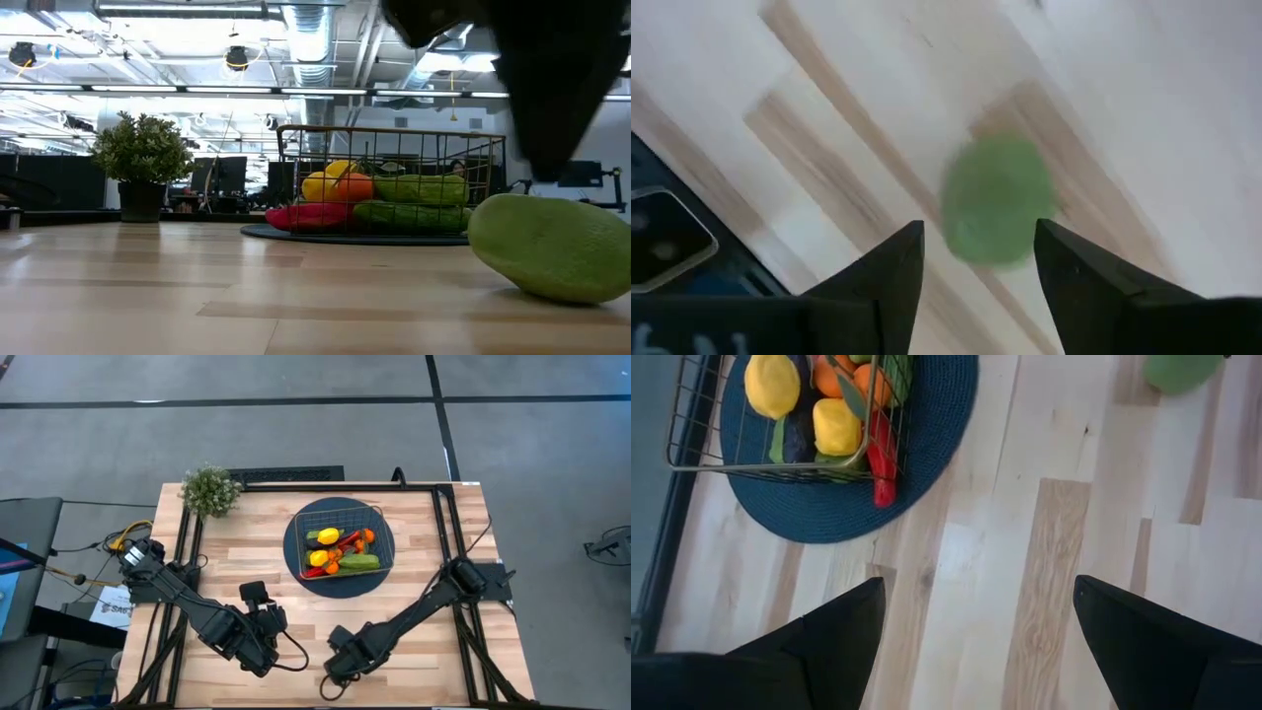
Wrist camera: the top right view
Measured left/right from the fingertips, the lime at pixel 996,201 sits 0.013m to the right.
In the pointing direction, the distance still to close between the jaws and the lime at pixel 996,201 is 0.054m.
